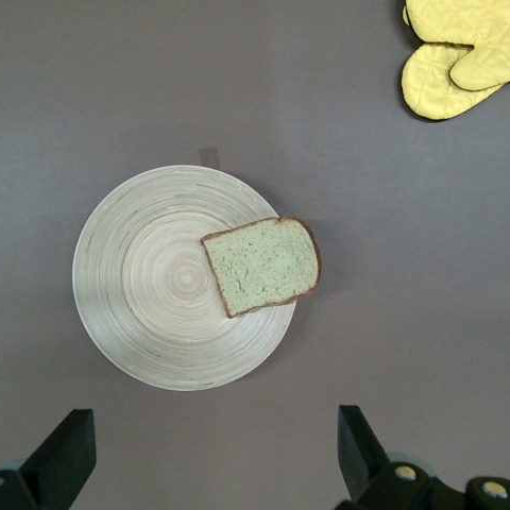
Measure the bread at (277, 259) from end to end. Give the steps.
True size: about 14.1 cm
Endpoints: (215, 277), (318, 249)
Size in the image = sqrt((318 - 215)^2 + (277 - 249)^2) = 107 px
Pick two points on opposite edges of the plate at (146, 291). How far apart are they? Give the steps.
True size: about 29.9 cm
Endpoints: (158, 169), (202, 388)
Size in the image = sqrt((202 - 158)^2 + (388 - 169)^2) = 223 px
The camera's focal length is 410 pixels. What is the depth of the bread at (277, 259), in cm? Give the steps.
Depth = focal length * true size / size in the image = 410 * 14.1 / 107 = 54.0 cm
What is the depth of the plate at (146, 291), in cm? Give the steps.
Depth = focal length * true size / size in the image = 410 * 29.9 / 223 = 55.0 cm
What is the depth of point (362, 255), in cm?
56.7
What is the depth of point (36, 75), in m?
0.558
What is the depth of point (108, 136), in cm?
56.6
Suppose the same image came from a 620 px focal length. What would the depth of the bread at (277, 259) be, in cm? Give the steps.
Depth = focal length * true size / size in the image = 620 * 14.1 / 107 = 81.7 cm
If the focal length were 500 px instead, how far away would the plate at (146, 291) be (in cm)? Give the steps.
Depth = focal length * true size / size in the image = 500 * 29.9 / 223 = 67.0 cm
